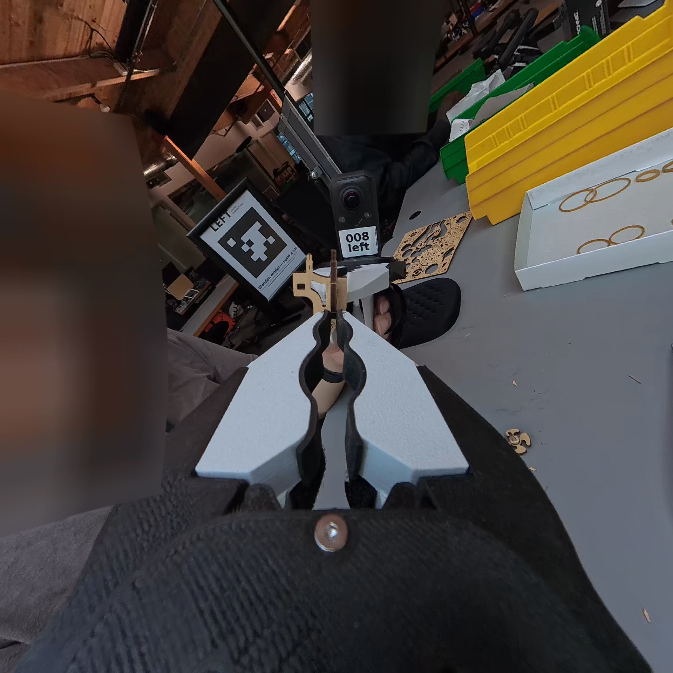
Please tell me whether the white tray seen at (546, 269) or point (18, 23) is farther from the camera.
Point (18, 23)

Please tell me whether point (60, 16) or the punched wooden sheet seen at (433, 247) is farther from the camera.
Point (60, 16)

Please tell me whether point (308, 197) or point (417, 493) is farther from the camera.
Point (308, 197)

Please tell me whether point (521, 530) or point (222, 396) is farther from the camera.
Point (222, 396)

